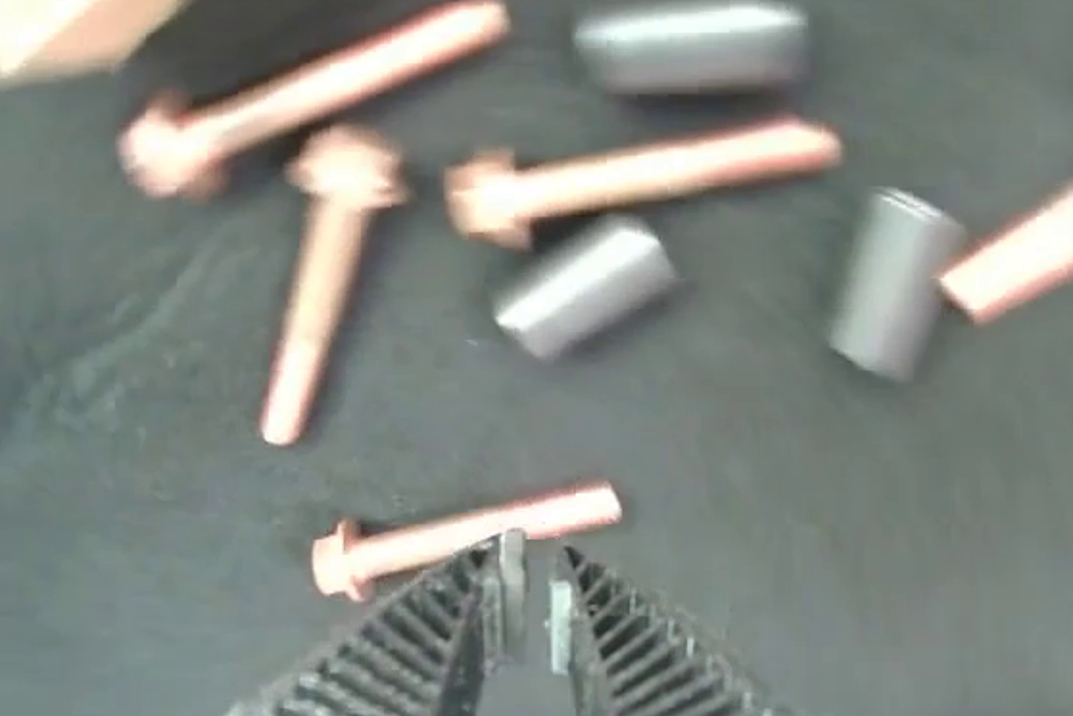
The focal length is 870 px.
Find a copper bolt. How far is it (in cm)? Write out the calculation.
Pixel: (173, 152)
Edges: (123, 166), (476, 51)
Apparent size = √((476 − 123)² + (166 − 51)²) = 371 px
Real size ≈ 7.4 cm
Depth = focal length × real size ÷ apparent size = 870 × 7.4 ÷ 371 = 17.4 cm
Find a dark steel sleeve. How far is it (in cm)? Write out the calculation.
Pixel: (736, 43)
Edges: (579, 54), (809, 38)
Apparent size = √((809 − 579)² + (54 − 38)²) = 231 px
Real size ≈ 4.3 cm
Depth = focal length × real size ÷ apparent size = 870 × 4.3 ÷ 231 = 16.2 cm
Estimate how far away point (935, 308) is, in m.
0.192
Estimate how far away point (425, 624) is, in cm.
10.7
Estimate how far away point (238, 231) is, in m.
0.179
